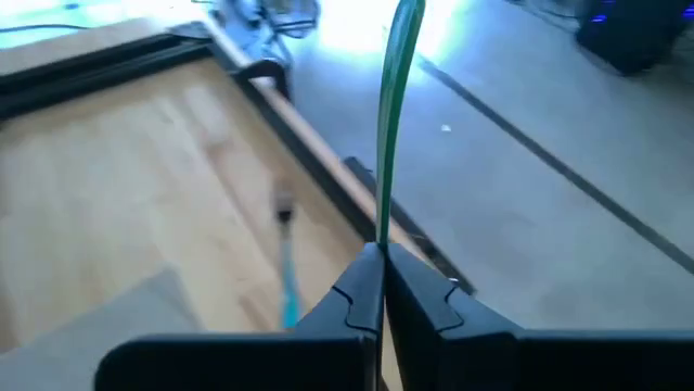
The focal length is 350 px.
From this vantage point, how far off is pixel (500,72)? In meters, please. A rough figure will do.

1.90 meters

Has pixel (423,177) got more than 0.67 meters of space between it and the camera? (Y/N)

Y

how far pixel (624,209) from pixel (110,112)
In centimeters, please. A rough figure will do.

173 centimeters

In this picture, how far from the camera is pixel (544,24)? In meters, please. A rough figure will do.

2.22 meters

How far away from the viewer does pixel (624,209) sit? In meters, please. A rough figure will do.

1.43 meters

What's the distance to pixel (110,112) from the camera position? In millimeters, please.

483 millimeters

